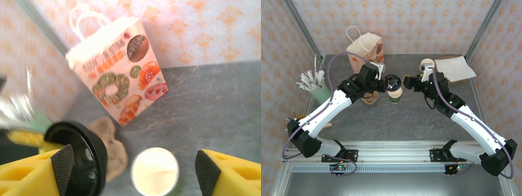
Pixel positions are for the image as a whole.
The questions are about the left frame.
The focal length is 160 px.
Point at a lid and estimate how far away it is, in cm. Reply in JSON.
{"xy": [81, 163], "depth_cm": 18.7}
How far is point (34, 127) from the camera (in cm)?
51.9
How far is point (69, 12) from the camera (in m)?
0.631
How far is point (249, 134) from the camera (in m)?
0.365
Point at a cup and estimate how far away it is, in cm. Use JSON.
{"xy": [155, 171], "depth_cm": 29.9}
